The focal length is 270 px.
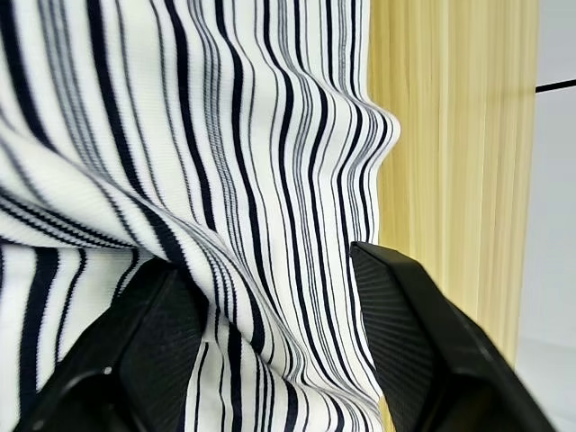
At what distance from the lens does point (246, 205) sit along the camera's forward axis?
10.4cm

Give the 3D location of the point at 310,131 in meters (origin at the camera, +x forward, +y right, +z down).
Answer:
(0.126, 0.011, -0.046)

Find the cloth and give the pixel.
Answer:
[180,135]

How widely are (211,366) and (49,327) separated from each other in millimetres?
46

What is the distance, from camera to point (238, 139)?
0.320 ft

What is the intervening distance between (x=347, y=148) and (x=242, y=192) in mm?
69

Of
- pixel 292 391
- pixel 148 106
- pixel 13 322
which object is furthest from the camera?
pixel 292 391

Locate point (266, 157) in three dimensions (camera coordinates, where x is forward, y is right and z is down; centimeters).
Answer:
(11.1, -0.8, -3.0)

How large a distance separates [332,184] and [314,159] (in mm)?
18

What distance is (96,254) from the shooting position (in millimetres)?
77

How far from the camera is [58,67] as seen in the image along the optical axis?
71mm

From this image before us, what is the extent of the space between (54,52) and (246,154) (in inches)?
2.30

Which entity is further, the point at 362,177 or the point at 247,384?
the point at 362,177

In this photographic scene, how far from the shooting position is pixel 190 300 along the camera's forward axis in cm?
7.2

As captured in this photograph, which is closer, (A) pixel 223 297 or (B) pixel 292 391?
(A) pixel 223 297

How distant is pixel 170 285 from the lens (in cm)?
6.5

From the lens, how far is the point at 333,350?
15.2 centimetres

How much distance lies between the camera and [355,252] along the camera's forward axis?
0.303 feet
